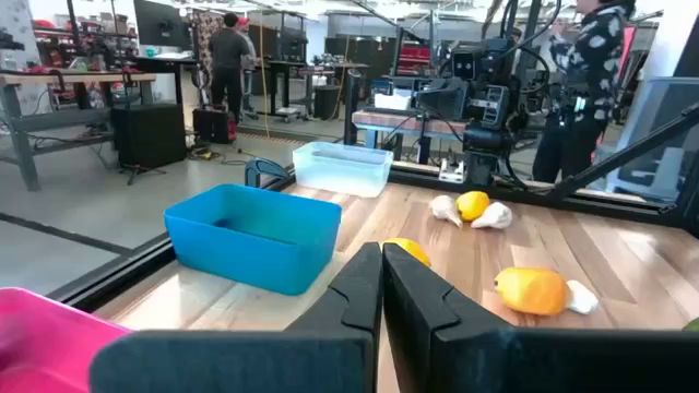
**Question:** I need to point straight at the yellow fruit seen at (530, 287). How much left/right, how much up/down in inches?
**Answer:** right 6.7 inches and down 6.0 inches

**Question:** Which way, and how far, should the hand shift sideways to be centered on the blue plastic bin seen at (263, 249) in inches?
**Answer:** left 4.0 inches

**Question:** how far is the blue plastic bin in front of gripper along the direction its pointing
Report lengths in inches.
**Answer:** 9.1 inches

**Question:** Report the distance the yellow fruit seen at (530, 287) lies ahead of the fingertips along the gripper's heading. Report lengths in inches.
**Answer:** 8.3 inches

